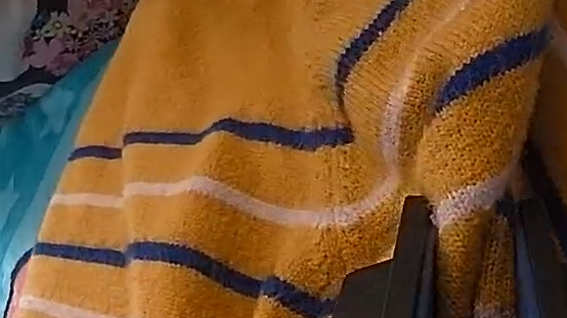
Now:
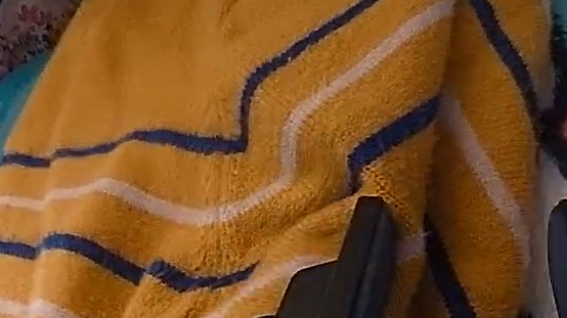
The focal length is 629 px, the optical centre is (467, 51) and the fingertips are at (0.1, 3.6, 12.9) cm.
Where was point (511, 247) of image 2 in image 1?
out of view
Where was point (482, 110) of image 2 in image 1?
out of view
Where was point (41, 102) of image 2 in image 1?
[111, 88]
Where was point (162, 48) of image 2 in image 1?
[243, 30]
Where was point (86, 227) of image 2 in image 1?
[181, 232]
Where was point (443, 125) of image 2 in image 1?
out of view
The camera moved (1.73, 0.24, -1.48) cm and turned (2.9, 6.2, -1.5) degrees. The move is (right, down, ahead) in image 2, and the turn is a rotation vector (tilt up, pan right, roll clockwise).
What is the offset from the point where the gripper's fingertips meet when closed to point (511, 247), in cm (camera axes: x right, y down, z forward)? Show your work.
Match in image 1: out of view, so can't triangulate
Depth ≈ 14.1 cm
Right of the camera ≈ 1.0 cm
Down from the camera ≈ 4.6 cm
Offset = (right, down, depth) - fingertips = (1.0, 4.6, 14.1) - (0.1, 3.6, 12.9) = (0.9, 1.0, 1.2) cm
Between the fingers? maybe
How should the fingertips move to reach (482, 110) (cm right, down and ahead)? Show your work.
Match in image 1: out of view, so can't triangulate
Depth ≈ 16.1 cm
Right of the camera = (x - centre x) · depth / focal length = (482 - 467) · 16.1 / 629 = 0.4 cm
Down from the camera = (y - centre y) · depth / focal length = (110 - 51) · 16.1 / 629 = 1.5 cm
Offset = (right, down, depth) - fingertips = (0.4, 1.5, 16.1) - (0.1, 3.6, 12.9) = (0.3, -2.1, 3.2) cm
Between the fingers? no
